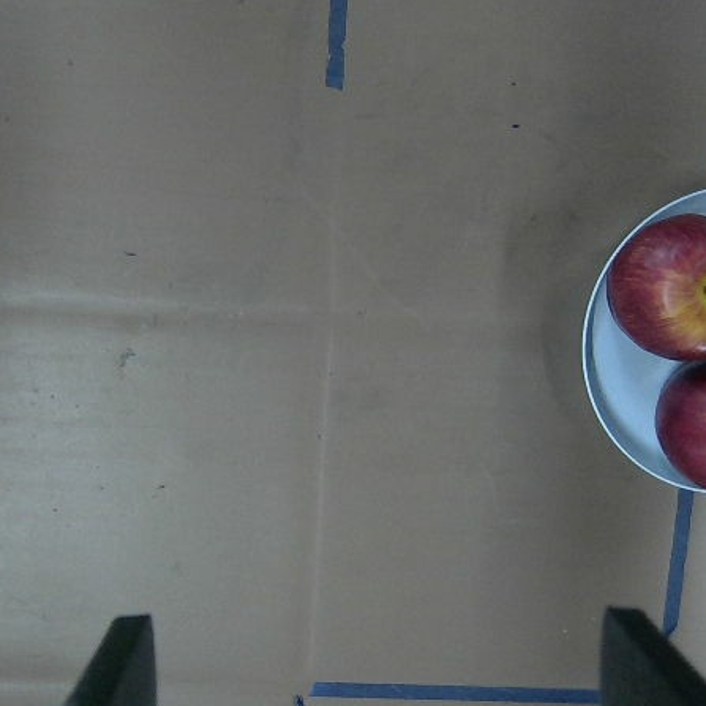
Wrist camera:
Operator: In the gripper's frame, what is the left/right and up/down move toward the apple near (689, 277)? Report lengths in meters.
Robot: It's 0.174 meters right and 0.081 meters up.
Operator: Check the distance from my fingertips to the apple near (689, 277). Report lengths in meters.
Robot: Around 0.295 meters to the apple near (689, 277).
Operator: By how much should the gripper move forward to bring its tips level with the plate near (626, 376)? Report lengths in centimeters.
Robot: Estimated 28.5 centimeters.
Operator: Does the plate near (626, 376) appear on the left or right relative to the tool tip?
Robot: Hmm, right.
